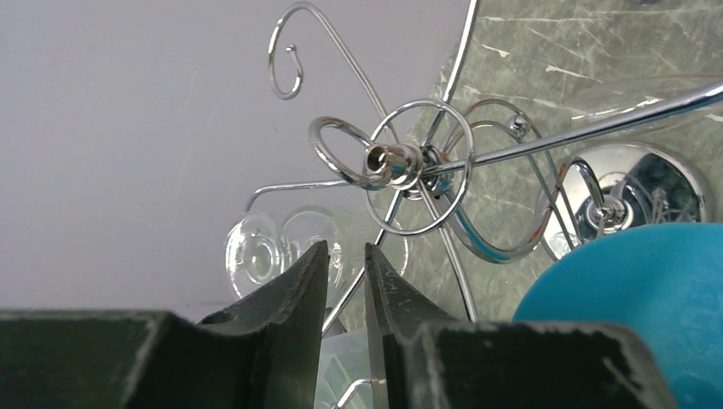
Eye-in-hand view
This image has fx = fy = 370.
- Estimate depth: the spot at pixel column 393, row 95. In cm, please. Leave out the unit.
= 55.7
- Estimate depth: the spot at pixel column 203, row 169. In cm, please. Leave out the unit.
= 47.8
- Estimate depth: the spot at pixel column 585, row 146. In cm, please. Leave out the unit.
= 39.3
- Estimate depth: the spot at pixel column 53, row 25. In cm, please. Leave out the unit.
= 33.5
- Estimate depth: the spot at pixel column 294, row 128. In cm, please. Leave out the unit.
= 51.0
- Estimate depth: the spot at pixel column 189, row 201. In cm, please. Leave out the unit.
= 49.1
